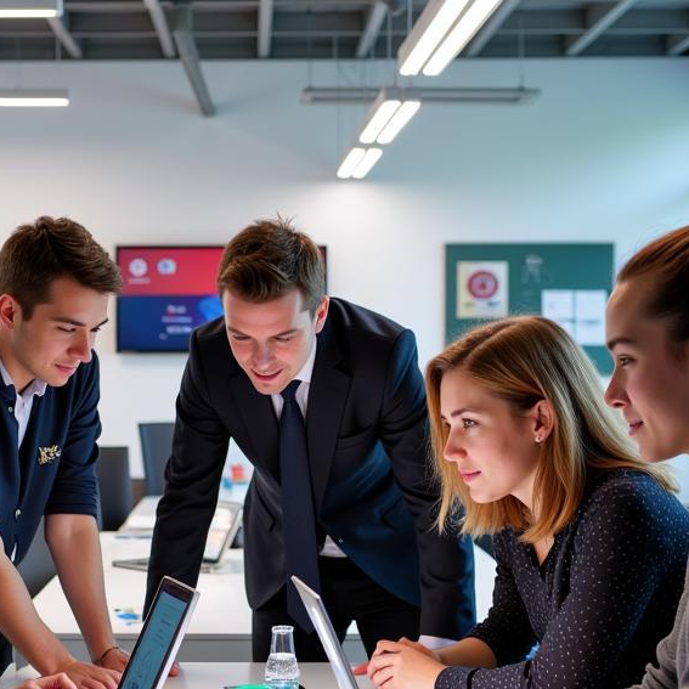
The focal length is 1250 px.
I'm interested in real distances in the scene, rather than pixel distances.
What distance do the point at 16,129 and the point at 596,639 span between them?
742cm

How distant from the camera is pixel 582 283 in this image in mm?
8719

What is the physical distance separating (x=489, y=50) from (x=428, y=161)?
87cm

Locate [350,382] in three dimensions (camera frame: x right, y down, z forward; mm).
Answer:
(13, 82, 2730)

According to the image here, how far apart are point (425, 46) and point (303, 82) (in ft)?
13.5

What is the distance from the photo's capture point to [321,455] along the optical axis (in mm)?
2751

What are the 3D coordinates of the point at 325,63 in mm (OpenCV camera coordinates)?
(-141, -1948, 8868)

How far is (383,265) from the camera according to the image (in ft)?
28.5

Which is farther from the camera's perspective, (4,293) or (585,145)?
(585,145)

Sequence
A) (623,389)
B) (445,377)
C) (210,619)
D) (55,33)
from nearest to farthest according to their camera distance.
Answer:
(623,389)
(445,377)
(210,619)
(55,33)

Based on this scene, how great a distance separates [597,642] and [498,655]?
1.48 feet

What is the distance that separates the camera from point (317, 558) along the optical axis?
280 cm

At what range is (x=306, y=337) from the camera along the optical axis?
256cm

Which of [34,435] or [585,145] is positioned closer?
[34,435]

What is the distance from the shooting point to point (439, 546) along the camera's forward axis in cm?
260

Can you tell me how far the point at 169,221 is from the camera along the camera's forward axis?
8634 millimetres

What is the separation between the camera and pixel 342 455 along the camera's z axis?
2.76m

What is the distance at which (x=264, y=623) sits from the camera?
2.89 meters

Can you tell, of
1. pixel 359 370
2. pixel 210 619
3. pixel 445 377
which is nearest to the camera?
pixel 445 377

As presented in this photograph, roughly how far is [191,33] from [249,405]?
4967 millimetres

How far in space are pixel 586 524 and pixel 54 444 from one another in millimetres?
1212

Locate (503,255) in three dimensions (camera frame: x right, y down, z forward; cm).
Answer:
(108, -60, 869)
